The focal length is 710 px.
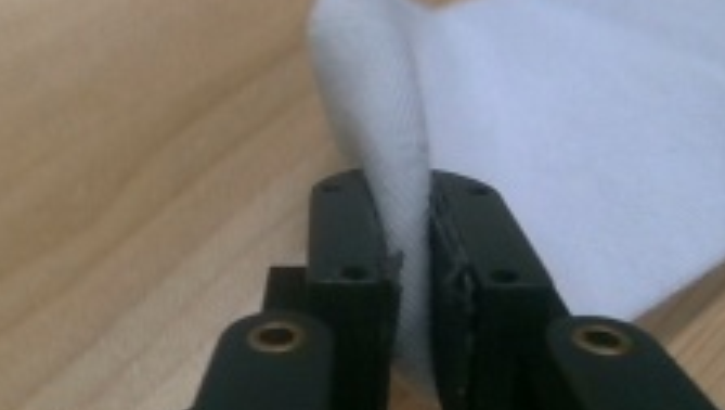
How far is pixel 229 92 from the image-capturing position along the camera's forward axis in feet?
0.508

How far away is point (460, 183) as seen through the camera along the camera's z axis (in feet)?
0.370

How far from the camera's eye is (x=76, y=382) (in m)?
0.123

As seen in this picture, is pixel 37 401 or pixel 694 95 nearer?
pixel 37 401

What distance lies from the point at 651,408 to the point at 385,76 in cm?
6.9

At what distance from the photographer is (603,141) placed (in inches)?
5.81

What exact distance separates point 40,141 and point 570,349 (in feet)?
0.388

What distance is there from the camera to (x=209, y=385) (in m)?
0.069

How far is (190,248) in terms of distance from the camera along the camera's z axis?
13.6cm

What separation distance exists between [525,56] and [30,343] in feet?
0.388

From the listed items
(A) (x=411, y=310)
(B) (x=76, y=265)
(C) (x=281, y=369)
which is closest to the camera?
(C) (x=281, y=369)

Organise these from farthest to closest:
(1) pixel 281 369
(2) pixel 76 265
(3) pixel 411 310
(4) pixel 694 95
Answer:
(4) pixel 694 95 → (2) pixel 76 265 → (3) pixel 411 310 → (1) pixel 281 369

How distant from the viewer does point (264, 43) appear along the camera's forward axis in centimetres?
16.2

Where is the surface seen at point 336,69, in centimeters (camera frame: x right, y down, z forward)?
(-0.4, -2.3, 12.1)

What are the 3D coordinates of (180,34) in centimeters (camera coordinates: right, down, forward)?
(-4.1, -3.8, 16.2)

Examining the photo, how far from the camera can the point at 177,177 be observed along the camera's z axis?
144 mm

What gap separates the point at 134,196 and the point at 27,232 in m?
0.022

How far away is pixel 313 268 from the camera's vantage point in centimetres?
8.6

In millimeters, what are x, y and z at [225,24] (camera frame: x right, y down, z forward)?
(-31, -41, 164)

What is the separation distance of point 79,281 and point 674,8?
146 millimetres

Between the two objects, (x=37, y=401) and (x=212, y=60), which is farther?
(x=212, y=60)

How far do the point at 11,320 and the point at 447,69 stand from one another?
3.98 inches

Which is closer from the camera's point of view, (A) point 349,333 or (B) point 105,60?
(A) point 349,333
